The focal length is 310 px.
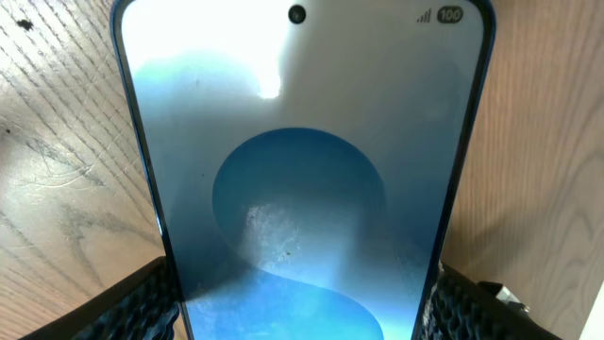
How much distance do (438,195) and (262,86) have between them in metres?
0.05

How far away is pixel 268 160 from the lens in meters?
0.07

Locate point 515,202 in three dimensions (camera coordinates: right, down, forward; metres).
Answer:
(0.246, 0.037, 0.354)

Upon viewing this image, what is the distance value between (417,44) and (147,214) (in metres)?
0.23

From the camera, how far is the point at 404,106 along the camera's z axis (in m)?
0.07

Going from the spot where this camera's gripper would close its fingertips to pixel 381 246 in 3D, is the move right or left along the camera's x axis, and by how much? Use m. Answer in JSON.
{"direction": "right", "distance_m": 0.022}

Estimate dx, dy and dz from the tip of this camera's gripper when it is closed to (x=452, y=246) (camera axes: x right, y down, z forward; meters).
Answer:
(0.178, 0.057, 0.270)

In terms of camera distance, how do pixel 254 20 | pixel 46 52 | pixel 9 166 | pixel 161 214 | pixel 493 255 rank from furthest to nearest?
pixel 493 255 > pixel 9 166 > pixel 46 52 > pixel 161 214 > pixel 254 20

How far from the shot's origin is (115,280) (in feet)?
0.83

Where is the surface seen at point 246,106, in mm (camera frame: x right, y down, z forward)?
(-13, -14, 68)

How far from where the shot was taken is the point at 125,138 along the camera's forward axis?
0.20 m

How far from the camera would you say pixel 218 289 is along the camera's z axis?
0.300 ft

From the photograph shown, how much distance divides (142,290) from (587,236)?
1.973 feet

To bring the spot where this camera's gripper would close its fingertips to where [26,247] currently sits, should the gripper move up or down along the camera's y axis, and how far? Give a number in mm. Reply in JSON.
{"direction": "down", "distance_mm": 21}

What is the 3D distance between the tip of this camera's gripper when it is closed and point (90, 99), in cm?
16.8

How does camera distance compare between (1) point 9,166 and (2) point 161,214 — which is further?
(1) point 9,166

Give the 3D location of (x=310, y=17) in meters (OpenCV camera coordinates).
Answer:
(0.001, -0.031, 0.061)

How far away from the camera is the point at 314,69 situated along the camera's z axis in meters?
0.07

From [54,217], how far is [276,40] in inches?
9.05

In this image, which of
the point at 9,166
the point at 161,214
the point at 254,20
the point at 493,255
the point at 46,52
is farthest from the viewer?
the point at 493,255

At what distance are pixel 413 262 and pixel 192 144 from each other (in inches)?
2.61

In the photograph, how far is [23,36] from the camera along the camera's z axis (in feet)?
0.51

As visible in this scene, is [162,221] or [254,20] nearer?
[254,20]

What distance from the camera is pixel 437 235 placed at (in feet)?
0.27

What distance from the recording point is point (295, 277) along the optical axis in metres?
0.09

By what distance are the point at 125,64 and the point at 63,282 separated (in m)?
0.26

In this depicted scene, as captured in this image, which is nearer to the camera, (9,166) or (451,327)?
(451,327)
